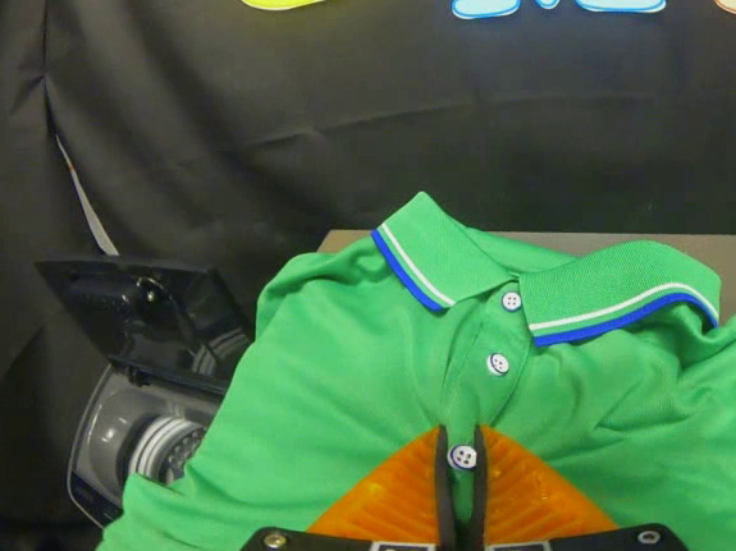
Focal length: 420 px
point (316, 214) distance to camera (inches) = 32.5
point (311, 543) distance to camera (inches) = 2.8
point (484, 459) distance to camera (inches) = 4.5
